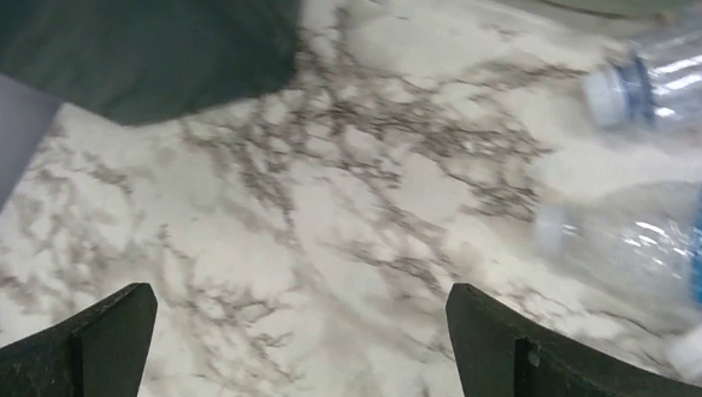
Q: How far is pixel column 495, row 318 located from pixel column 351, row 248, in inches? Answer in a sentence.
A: distance from pixel column 495, row 318 to pixel column 351, row 248 is roughly 10.7 inches
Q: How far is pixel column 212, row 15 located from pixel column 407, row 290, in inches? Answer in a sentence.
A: distance from pixel column 212, row 15 to pixel column 407, row 290 is roughly 9.0 inches
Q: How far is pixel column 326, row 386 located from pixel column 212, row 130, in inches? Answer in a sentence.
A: distance from pixel column 326, row 386 to pixel column 212, row 130 is roughly 10.0 inches
